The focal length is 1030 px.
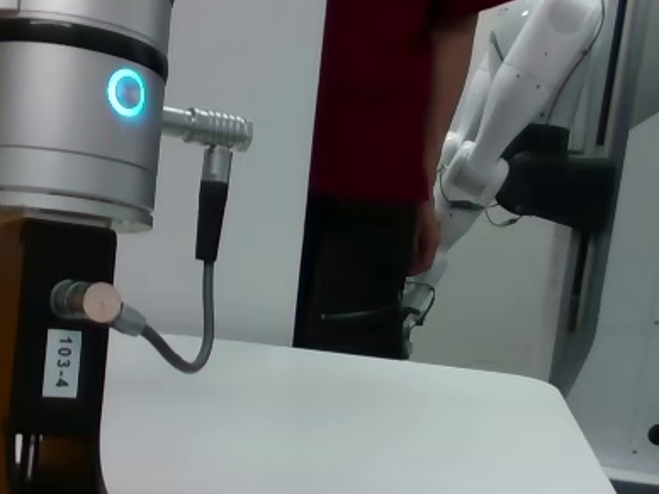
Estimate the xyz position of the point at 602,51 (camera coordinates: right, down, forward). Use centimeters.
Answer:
(48.7, -35.0, 191.2)

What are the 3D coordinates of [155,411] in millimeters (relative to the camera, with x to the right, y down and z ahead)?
(-102, 97, 599)

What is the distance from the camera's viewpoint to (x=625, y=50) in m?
1.873

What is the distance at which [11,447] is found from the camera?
0.249 metres

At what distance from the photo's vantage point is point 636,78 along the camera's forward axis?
72.62 inches

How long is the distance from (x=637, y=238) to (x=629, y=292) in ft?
0.326

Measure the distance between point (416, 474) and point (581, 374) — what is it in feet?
4.773

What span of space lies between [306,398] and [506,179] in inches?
50.69

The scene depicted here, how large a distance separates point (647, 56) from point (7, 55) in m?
1.723

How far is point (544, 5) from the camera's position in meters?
1.788

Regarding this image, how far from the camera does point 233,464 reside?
1.746 ft

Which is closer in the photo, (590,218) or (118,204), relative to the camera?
(118,204)

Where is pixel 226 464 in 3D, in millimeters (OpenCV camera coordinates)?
(-53, 113, 531)

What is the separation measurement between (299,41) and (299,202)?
0.118m

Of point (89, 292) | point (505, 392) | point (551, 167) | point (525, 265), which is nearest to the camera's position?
point (89, 292)

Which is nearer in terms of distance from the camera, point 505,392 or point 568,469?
point 568,469

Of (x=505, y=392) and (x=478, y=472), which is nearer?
(x=478, y=472)

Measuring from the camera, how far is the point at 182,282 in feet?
2.586

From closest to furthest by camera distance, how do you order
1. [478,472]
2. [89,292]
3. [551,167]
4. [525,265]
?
[89,292] < [478,472] < [551,167] < [525,265]

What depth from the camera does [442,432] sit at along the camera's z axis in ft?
2.028

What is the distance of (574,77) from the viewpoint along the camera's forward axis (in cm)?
191.0

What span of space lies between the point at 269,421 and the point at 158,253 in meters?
0.230

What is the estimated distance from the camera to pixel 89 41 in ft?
0.836
